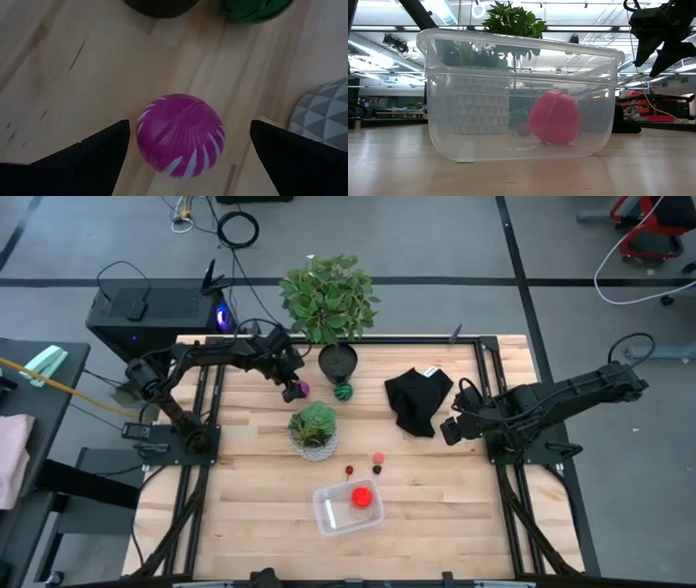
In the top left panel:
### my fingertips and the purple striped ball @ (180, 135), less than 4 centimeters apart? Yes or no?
Yes.

